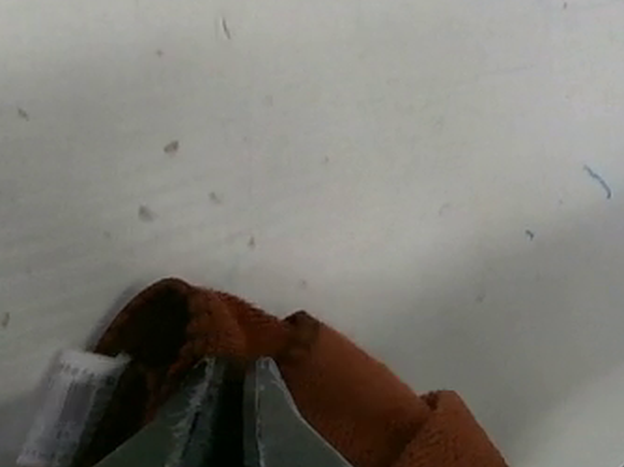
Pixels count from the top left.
(1) If a person nudged the rust-brown towel @ [421, 447] into line with the gripper, toward which side of the image would they nudge it?
Solution: Left
(2) From the camera's view, to reach the rust-brown towel @ [421, 447], which way must the white tag travel horizontally?
Solution: Right
